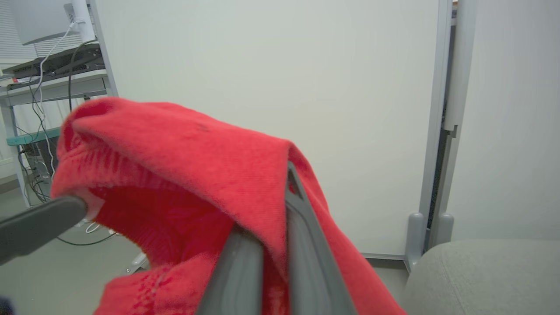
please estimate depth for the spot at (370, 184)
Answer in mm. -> 636 mm
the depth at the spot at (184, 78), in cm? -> 65.3 cm
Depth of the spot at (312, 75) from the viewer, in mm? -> 570 mm
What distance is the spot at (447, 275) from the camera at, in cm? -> 32.7 cm
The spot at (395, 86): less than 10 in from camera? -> no
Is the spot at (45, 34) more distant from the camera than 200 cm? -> no
